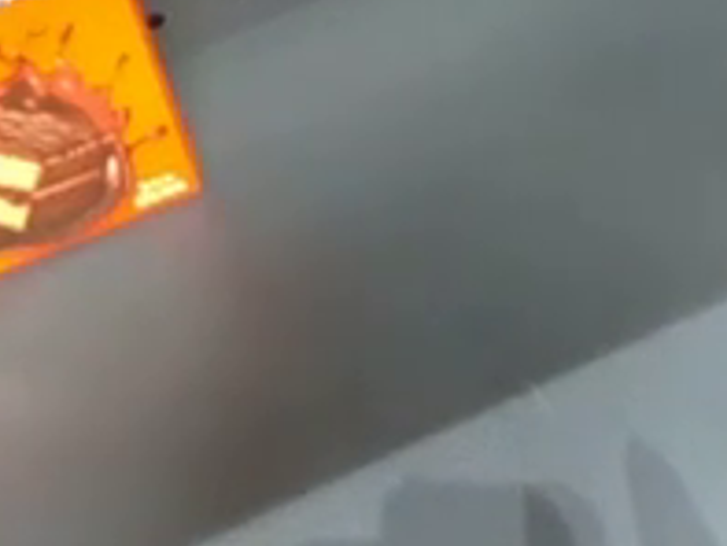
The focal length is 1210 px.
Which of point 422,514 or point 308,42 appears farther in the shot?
point 308,42

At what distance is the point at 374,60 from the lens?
0.366m

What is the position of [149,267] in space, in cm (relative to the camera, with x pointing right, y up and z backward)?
(-5.8, 0.1, -33.0)

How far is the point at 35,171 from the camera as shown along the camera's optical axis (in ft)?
1.037

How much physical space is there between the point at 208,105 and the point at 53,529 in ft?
0.457

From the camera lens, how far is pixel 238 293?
0.322m

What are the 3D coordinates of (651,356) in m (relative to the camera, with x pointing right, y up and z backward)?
(0.067, -0.020, -0.295)

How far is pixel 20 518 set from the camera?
0.287 m

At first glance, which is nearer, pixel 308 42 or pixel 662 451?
pixel 662 451

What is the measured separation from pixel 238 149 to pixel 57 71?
69mm

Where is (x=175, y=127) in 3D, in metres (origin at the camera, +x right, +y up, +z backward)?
(-0.050, 0.038, -0.325)

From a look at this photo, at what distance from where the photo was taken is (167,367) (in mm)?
310

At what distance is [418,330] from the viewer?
0.307 metres

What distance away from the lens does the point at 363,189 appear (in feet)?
1.109

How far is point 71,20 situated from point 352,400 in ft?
0.367

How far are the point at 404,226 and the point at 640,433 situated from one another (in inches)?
3.30

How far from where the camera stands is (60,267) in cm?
33.4

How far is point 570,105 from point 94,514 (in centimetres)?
16.9

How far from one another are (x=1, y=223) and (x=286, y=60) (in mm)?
100

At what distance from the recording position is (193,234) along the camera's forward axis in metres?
0.335
